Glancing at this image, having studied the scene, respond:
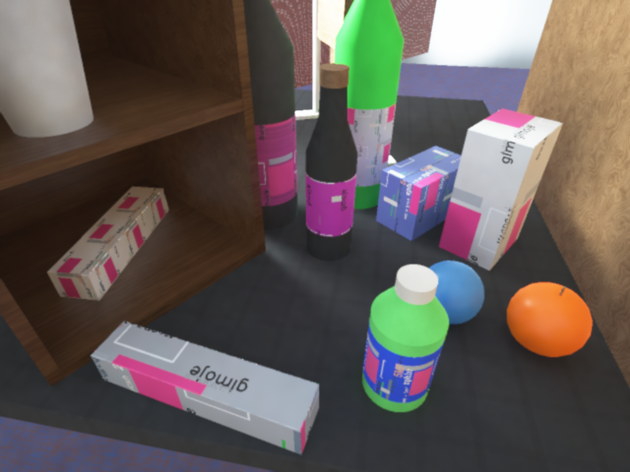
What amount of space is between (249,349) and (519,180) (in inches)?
13.18

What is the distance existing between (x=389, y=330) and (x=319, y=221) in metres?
0.206

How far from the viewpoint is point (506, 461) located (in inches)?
12.29

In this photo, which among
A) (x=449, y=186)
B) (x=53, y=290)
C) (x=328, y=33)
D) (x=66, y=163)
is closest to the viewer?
(x=66, y=163)

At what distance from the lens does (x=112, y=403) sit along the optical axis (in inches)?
13.77

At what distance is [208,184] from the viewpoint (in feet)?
1.719

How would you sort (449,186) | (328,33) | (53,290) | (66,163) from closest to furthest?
(66,163)
(53,290)
(449,186)
(328,33)

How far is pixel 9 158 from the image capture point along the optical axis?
283 mm

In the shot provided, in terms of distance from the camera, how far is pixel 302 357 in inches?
15.35

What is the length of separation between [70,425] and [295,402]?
8.34 inches

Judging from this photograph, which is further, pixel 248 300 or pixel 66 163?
pixel 248 300

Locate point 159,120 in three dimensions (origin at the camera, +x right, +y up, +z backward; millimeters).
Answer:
(-137, 102, -346)

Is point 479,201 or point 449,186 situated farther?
point 449,186

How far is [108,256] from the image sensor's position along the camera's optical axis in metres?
0.443

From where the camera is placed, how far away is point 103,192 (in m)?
0.611

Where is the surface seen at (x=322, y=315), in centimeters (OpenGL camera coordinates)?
(0.8, -8.8, -43.4)

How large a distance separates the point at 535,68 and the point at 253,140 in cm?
84.5

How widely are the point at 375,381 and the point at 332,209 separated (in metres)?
0.202

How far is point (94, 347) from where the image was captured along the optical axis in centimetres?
38.3

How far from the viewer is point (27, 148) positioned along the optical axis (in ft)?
0.975

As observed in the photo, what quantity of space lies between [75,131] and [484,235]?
0.441m

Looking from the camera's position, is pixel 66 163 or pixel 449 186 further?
pixel 449 186

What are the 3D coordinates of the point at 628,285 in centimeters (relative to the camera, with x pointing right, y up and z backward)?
(42.0, -6.7, -52.5)
